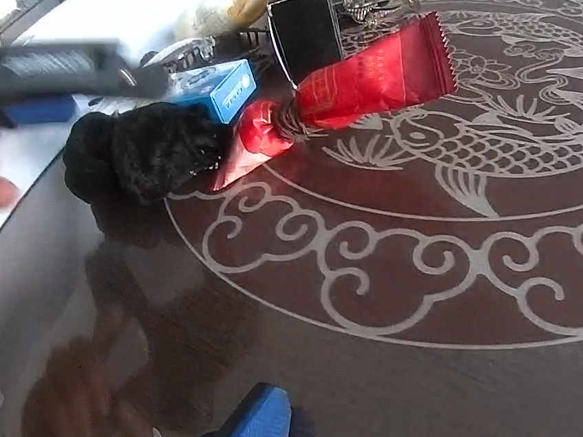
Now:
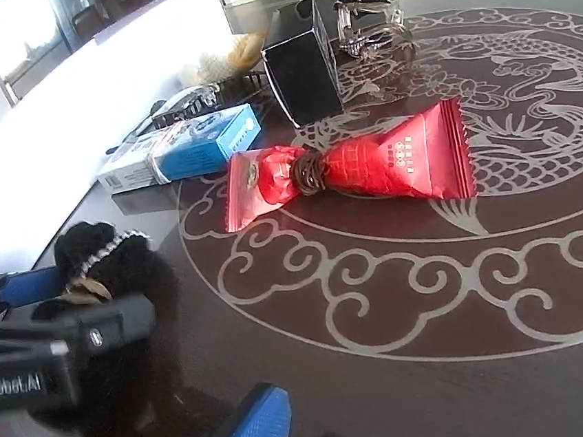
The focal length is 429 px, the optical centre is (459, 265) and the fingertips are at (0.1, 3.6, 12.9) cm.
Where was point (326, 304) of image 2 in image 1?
[322, 278]
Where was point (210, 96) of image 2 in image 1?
[208, 49]
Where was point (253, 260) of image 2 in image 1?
[242, 225]
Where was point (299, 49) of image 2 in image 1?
[306, 6]
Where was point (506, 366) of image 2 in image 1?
[516, 357]
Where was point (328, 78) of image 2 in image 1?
[333, 40]
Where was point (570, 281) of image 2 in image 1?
[581, 272]
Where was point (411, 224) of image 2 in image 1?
[416, 199]
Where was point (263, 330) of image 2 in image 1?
[252, 303]
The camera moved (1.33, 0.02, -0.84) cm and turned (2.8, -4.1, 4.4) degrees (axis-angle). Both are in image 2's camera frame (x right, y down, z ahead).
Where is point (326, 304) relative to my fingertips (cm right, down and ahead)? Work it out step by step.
Match in image 1: (322, 278)
Lens distortion: small
Without the rotation = (322, 278) rotated by (-2.8, 4.1, -4.4) degrees = (357, 308)
Disparity in x = 357 − 326 = 31 px
Pixels from centre = 357 − 459 = -102 px
Depth = (focal length × move right − pixels from centre × move ahead) / disparity = (429 × 1.33 − (-102) × (-0.84)) / 31 = (570.57 − 85.68) / 31 = 484.89 / 31 = 15.6 cm
Right of the camera ≈ -5.0 cm
Down from the camera ≈ 1.5 cm
Offset = (right, down, depth) − fingertips = (-5.0, 1.5, 15.6) − (0.1, 3.6, 12.9) = (-5.1, -2.1, 2.7) cm
Between the fingers? no
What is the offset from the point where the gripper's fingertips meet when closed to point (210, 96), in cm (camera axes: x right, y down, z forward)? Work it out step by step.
Match in image 1: (208, 49)
Lens distortion: too large to triangulate
Estimated depth ≈ 24.1 cm
Right of the camera ≈ -17.0 cm
Down from the camera ≈ -11.5 cm
Offset = (right, down, depth) − fingertips = (-17.0, -11.5, 24.1) − (0.1, 3.6, 12.9) = (-17.1, -15.1, 11.2) cm
Between the fingers? no
